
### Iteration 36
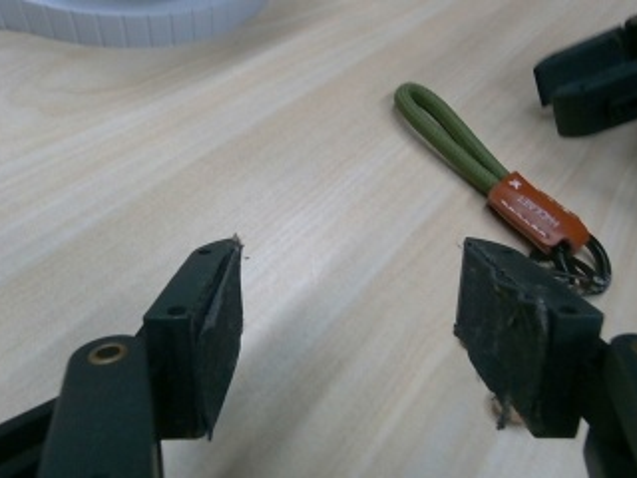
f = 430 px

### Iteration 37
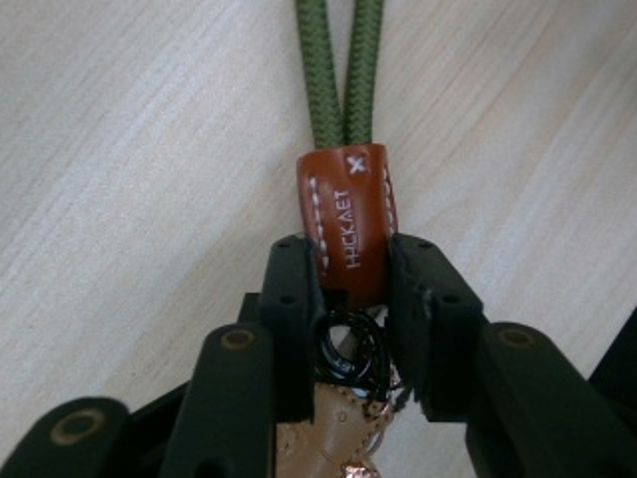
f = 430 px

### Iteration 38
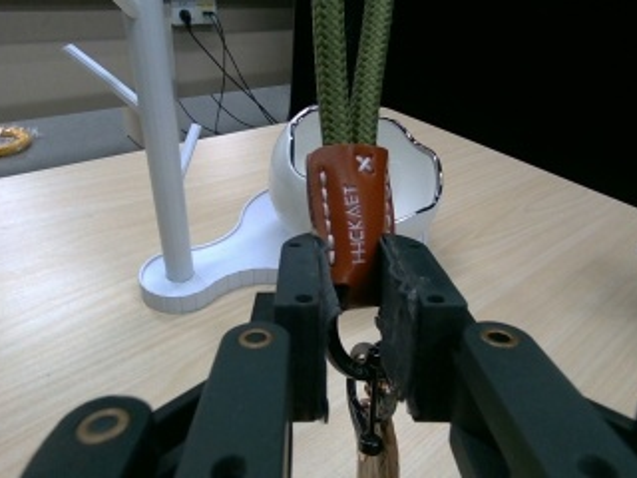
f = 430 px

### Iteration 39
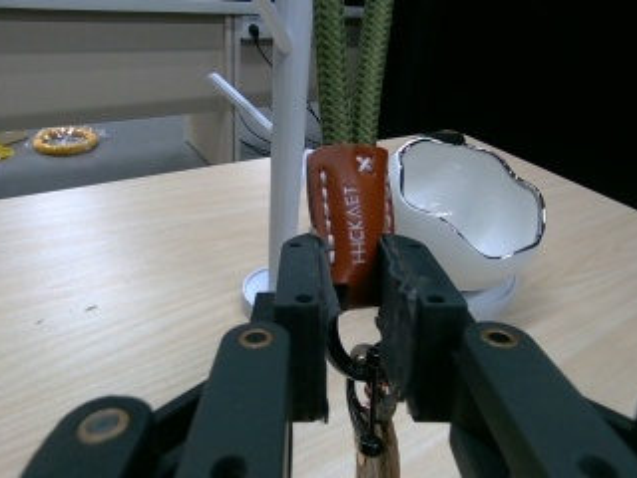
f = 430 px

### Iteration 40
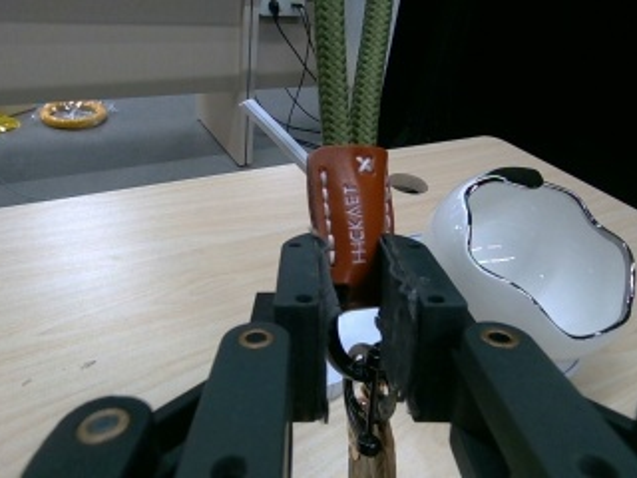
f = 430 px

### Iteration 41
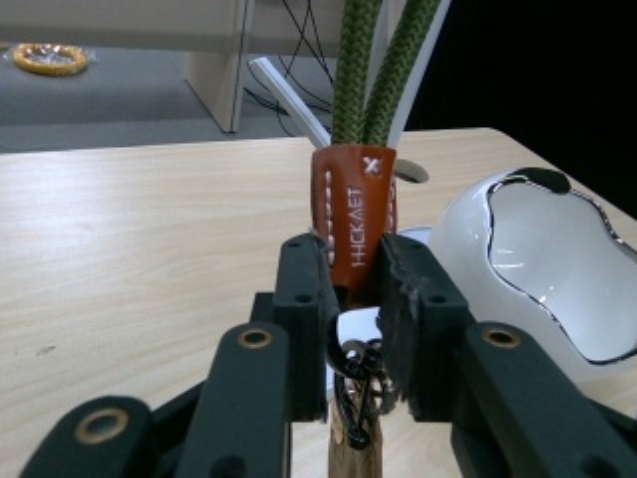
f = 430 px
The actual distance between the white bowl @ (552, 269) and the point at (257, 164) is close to 27.2 cm.
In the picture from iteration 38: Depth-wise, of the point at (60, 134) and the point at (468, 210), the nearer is the point at (468, 210).
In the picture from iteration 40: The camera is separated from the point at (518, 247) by 33.6 cm.
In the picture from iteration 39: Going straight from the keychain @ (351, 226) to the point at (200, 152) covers 212.2 cm.
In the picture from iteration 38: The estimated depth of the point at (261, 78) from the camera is 187.0 cm.
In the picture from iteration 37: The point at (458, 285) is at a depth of 7.4 cm.
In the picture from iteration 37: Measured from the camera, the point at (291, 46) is 10.8 cm away.
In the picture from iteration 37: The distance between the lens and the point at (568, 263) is 12.2 cm.
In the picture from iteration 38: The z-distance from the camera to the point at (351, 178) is 10.5 cm.
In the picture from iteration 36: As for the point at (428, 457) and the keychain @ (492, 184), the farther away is the keychain @ (492, 184).
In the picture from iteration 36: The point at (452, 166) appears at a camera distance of 19.4 cm.
